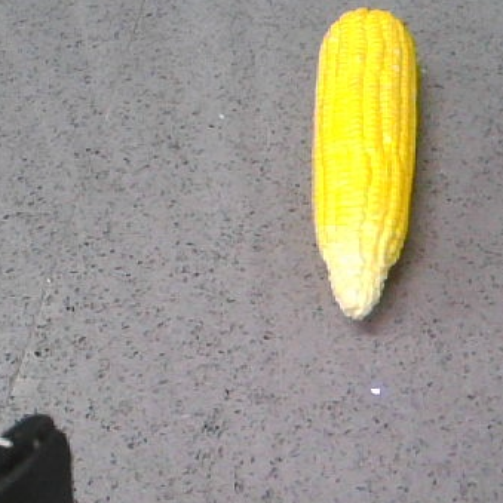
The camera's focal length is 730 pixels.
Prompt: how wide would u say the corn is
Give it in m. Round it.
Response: A grasp on the corn requires a jaw opening of about 0.04 m.

